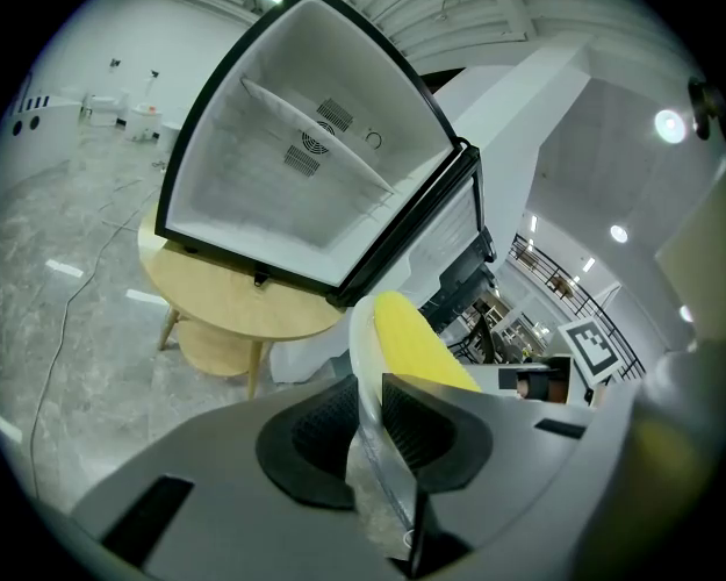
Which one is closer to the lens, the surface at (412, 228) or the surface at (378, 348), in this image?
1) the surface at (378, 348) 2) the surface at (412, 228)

1

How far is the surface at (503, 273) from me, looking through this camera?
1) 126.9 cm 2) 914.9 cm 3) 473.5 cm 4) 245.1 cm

3

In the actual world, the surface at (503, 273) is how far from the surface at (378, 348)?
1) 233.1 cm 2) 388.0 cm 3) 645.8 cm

3

